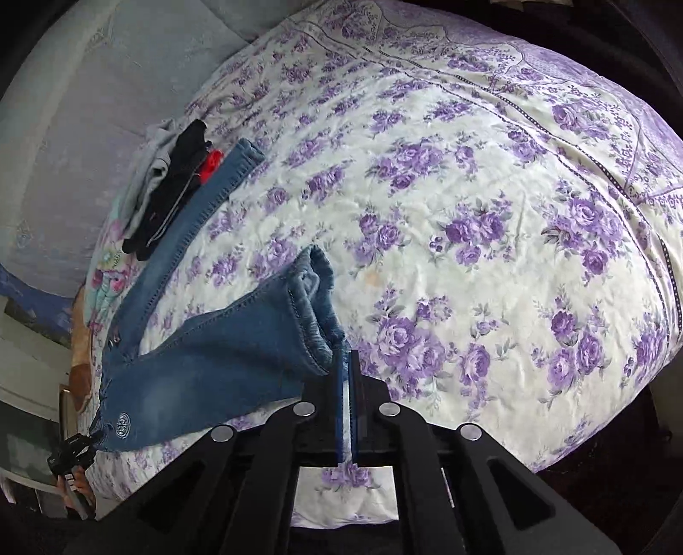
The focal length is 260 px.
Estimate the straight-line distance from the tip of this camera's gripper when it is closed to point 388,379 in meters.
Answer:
0.04

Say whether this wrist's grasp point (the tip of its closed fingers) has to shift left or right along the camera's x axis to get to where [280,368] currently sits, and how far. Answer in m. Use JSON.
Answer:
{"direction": "left", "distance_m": 0.046}

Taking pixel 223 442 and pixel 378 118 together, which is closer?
pixel 223 442

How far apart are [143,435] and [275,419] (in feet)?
1.24

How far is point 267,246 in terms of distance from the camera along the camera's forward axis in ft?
0.89

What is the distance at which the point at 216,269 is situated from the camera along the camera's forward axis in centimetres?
30.6

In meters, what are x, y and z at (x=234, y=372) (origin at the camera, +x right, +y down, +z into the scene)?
(-0.092, 0.069, 0.201)

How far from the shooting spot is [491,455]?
5.2 centimetres

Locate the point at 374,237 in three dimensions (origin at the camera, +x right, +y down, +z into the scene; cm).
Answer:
(2.4, -4.2, 19.9)

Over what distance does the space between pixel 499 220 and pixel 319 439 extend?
0.17 meters

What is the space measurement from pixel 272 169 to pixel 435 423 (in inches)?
13.95

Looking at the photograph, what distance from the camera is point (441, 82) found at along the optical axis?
0.780 ft

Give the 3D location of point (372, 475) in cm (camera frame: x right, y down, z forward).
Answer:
(1.9, 11.9, 13.9)

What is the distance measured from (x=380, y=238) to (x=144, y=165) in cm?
47.9

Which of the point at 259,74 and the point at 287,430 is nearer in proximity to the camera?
the point at 287,430

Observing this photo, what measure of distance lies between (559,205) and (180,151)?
57.0 cm

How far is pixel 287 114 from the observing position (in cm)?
39.8

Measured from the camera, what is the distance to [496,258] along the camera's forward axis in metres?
0.14

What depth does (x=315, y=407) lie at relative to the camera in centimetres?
7.8

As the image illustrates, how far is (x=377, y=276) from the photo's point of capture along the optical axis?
0.610 ft

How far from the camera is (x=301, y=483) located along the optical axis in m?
0.16

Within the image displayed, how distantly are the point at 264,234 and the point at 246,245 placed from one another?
28 millimetres

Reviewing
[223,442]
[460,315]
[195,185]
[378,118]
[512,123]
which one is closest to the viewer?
[223,442]

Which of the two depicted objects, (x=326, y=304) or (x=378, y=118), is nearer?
(x=326, y=304)

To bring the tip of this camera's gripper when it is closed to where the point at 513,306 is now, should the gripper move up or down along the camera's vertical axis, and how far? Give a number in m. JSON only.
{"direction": "up", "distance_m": 0.028}

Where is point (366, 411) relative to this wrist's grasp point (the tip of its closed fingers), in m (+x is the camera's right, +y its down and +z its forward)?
(0.006, 0.003, -0.050)

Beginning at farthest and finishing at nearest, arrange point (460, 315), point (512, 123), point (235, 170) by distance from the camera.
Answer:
point (235, 170), point (512, 123), point (460, 315)
